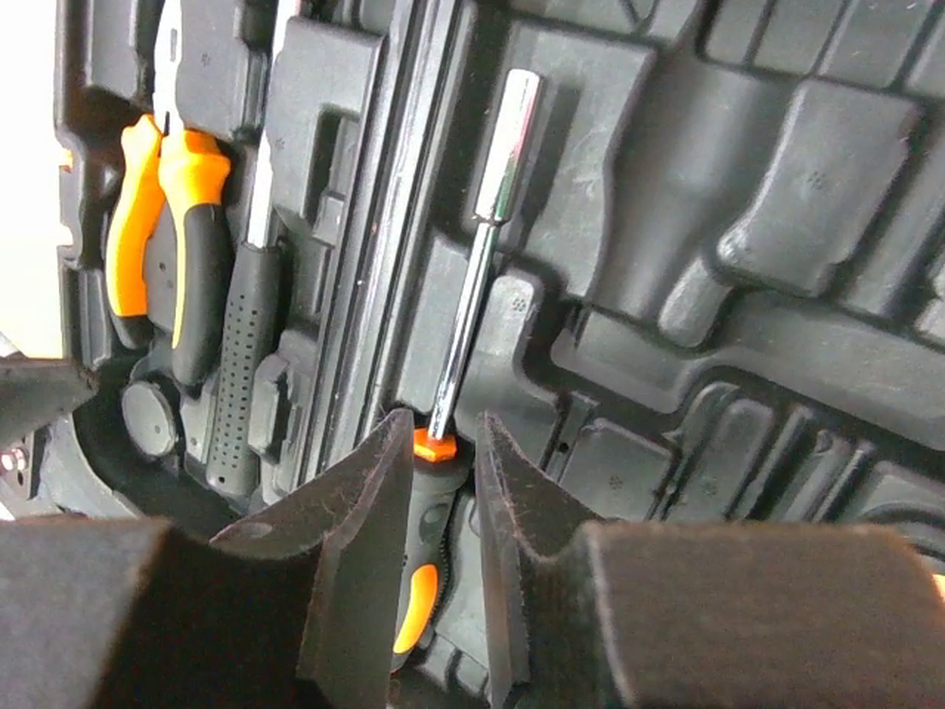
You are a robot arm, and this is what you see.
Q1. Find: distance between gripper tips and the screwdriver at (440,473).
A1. 0.025m.

